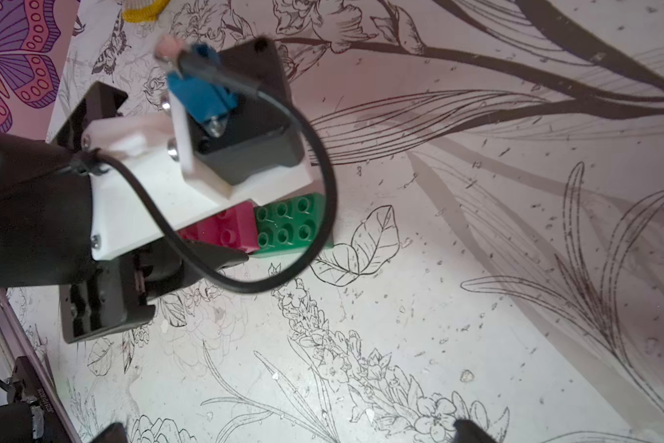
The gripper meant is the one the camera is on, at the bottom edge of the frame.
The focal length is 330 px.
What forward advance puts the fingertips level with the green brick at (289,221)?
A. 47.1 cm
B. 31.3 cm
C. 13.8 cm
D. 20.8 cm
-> C
